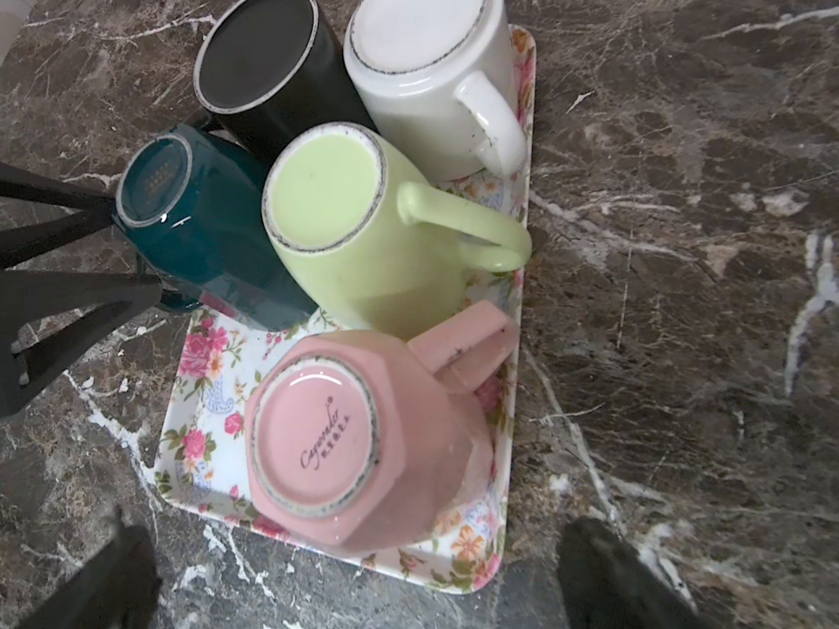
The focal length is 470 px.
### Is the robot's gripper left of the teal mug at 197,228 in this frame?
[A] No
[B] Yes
A

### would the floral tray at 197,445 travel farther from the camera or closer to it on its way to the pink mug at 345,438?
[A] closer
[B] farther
A

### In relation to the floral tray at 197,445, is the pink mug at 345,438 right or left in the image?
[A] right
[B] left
A

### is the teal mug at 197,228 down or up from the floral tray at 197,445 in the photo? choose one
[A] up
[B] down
A

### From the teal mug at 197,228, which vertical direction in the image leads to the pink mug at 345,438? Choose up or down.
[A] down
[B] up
A

